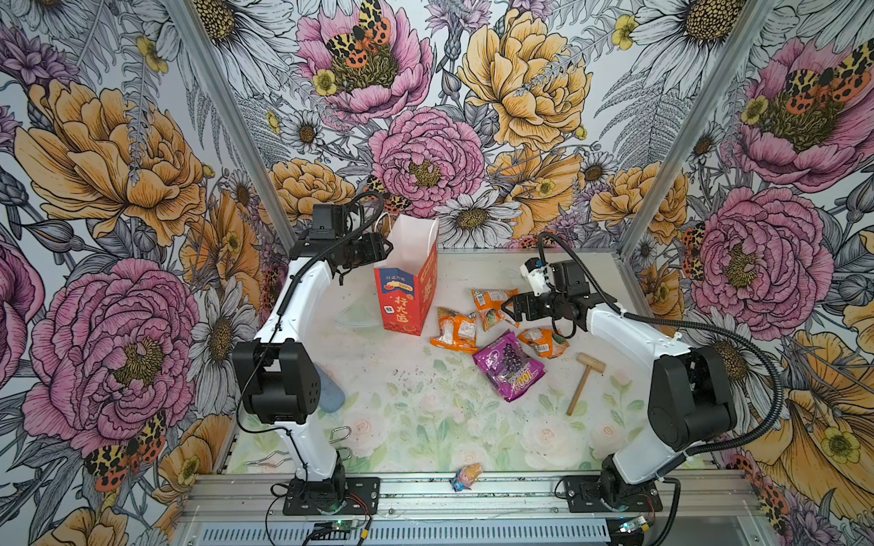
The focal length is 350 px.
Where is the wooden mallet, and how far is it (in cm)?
(591, 363), 94.2 cm
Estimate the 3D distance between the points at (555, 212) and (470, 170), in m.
0.332
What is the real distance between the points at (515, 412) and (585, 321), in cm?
34.4
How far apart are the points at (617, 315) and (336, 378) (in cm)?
71.3
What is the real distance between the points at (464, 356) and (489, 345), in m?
0.091
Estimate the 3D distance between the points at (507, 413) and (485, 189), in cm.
65.8
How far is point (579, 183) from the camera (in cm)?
107.0
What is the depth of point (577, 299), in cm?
67.8
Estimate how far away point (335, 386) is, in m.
0.906
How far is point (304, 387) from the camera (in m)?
0.491
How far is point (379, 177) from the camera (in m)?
1.053
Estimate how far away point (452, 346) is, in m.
0.950
